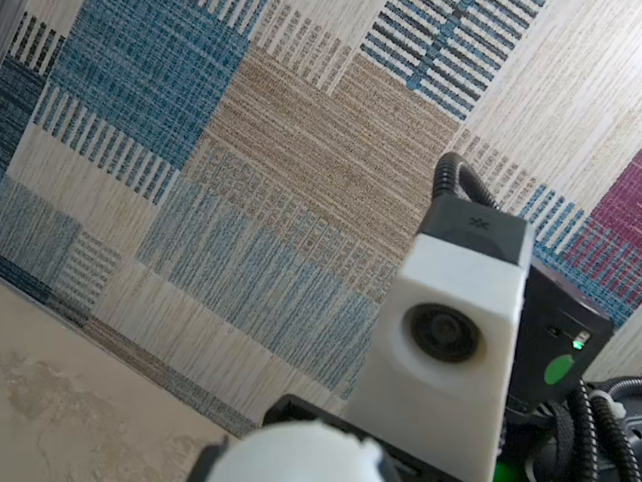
1. Quick one: depth of the surface at column 276, row 205?
[1] 9cm
[2] 35cm
[3] 69cm
[4] 17cm
[3] 69cm
2. In the actual world, the surface at column 128, row 306 is how far from the surface at column 276, row 205?
[1] 27cm
[2] 13cm
[3] 6cm
[1] 27cm
3. In terms of distance to the camera, which is greater: the surface at column 55, row 263 or the surface at column 467, row 23?
[1] the surface at column 467, row 23
[2] the surface at column 55, row 263
[2] the surface at column 55, row 263
4. Which of the surface at column 87, row 407 and the surface at column 268, row 230 is the camera farther from?
[1] the surface at column 87, row 407
[2] the surface at column 268, row 230
[2] the surface at column 268, row 230
5. How far does the surface at column 499, row 398 sit from the surface at column 87, row 407?
[1] 58cm
[2] 31cm
[1] 58cm
6. Estimate the true distance between the surface at column 467, row 23 and the surface at column 55, row 263.
[1] 124cm
[2] 238cm
[3] 65cm
[4] 34cm
[3] 65cm
